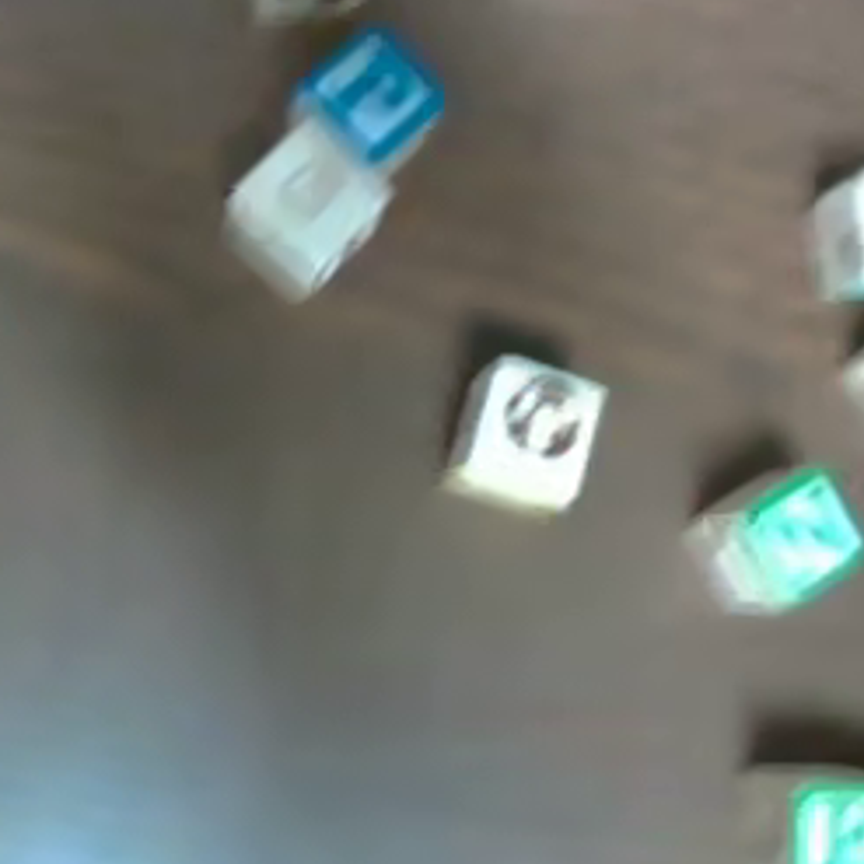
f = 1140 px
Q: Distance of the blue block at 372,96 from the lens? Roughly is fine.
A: About 12 in from the camera.
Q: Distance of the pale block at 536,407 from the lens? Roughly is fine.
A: About 12 in from the camera.
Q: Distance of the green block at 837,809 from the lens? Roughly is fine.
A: About 12 in from the camera.
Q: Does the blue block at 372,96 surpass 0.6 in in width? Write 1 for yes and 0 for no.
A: 1
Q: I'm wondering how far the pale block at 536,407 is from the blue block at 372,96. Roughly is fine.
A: The distance is about 4 in.
